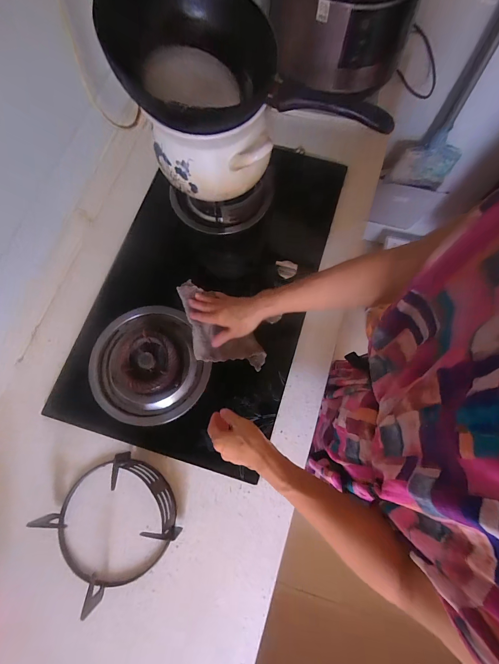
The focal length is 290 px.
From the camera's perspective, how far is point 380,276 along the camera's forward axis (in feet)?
1.274

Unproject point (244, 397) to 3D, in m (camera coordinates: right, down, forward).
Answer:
(-0.007, 0.127, 0.547)

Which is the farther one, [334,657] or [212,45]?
[334,657]

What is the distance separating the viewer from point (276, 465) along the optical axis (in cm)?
36.5

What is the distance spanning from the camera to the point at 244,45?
0.509 m

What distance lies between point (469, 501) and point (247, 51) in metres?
0.682

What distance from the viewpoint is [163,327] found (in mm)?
579

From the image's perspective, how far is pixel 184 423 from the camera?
0.532 m

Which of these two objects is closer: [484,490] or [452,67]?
[484,490]

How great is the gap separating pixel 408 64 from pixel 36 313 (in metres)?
1.098

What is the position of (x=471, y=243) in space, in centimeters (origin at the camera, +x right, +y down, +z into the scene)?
(20.1, -7.8, 26.2)

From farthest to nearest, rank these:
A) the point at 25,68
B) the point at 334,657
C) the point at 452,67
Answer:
the point at 334,657, the point at 452,67, the point at 25,68

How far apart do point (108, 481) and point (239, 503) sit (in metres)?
0.236

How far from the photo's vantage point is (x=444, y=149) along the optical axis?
951 mm

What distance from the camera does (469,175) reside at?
40.60 inches

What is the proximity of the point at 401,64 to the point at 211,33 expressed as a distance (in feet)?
1.925

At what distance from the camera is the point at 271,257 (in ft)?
2.911

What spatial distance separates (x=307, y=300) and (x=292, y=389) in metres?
0.179

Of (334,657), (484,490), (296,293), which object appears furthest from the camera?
(334,657)

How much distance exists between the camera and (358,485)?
432mm

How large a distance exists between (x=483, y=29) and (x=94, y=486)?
53.99 inches

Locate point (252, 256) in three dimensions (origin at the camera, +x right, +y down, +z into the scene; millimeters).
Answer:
(10, -212, 871)

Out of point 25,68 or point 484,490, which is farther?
point 25,68
